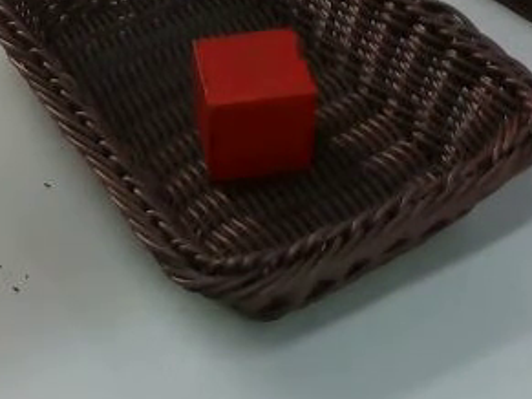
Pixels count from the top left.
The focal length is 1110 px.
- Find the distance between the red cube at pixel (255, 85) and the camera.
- 50.4 centimeters
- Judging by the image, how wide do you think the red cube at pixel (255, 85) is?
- 5.5 centimeters
